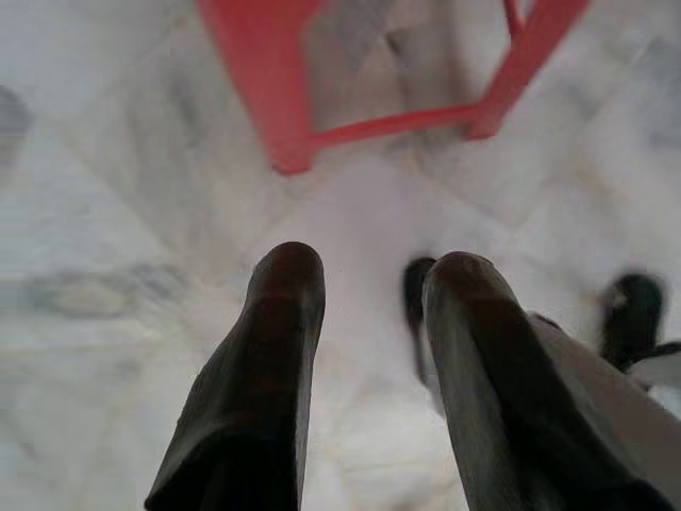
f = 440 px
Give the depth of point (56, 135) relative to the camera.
Its depth is about 66.3 centimeters.
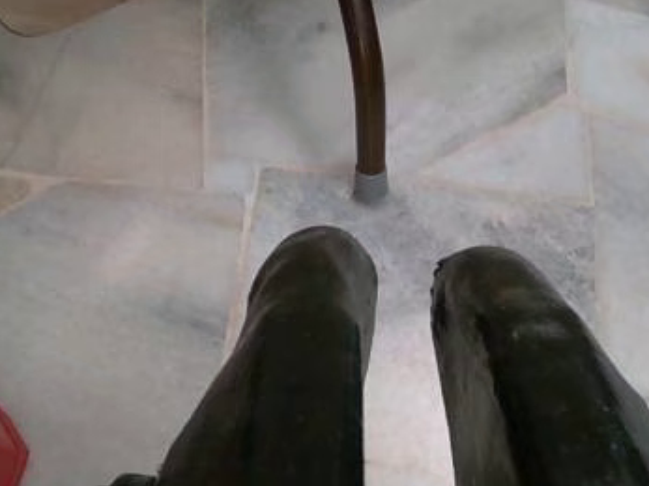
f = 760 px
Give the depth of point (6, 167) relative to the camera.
Its depth is about 61.4 centimeters.
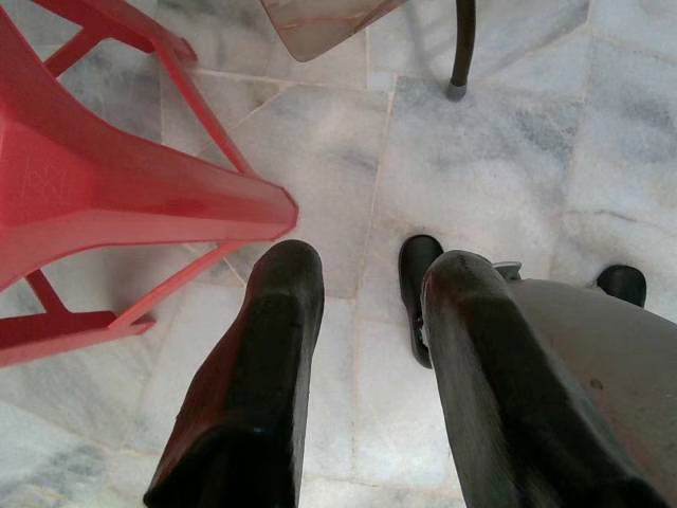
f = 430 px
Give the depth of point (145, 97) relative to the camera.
Its depth is about 67.2 centimeters.
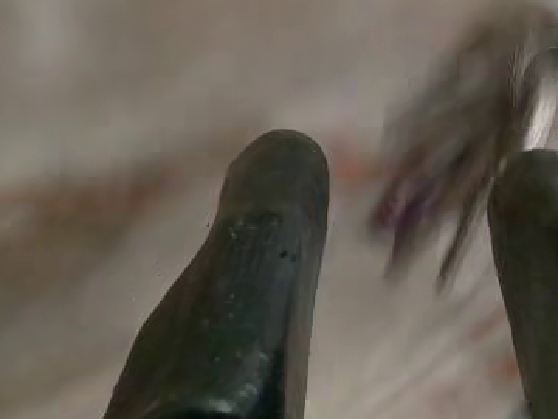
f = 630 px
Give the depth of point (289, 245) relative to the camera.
Its depth is about 7.1 centimeters.
